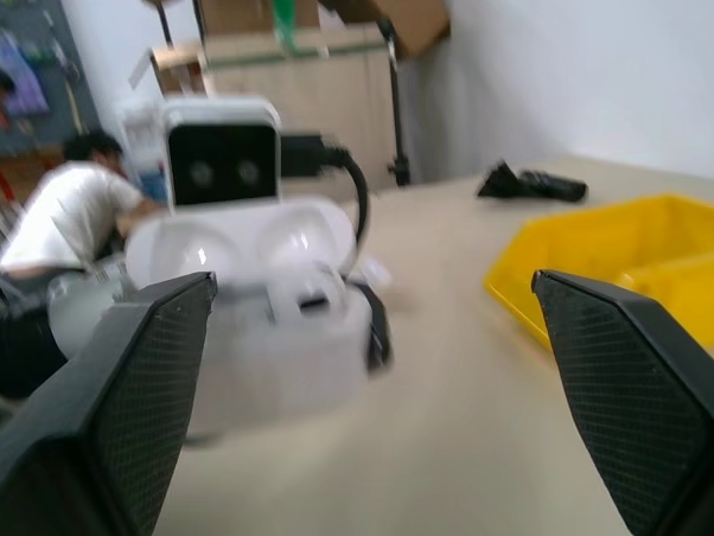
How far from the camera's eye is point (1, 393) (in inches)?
9.40

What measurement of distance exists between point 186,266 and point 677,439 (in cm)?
15.5

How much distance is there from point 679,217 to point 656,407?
468 millimetres

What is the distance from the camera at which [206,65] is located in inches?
41.08

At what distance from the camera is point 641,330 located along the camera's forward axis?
7.0 centimetres

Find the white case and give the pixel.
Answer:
[276, 301]

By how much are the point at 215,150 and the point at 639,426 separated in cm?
16.7

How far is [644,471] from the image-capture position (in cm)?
6.8

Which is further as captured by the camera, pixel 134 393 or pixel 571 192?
pixel 571 192

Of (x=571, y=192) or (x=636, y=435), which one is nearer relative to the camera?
(x=636, y=435)

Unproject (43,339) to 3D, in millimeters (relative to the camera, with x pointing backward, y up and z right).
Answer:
(-239, -37, -163)

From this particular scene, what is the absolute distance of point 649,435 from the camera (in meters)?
0.07

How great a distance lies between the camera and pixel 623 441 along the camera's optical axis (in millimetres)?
73

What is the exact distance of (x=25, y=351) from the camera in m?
0.24

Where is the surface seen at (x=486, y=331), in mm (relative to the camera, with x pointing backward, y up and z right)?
(-400, -54, 110)

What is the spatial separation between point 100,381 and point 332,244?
123mm

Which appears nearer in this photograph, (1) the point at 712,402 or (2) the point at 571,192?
(1) the point at 712,402

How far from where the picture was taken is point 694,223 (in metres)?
0.43
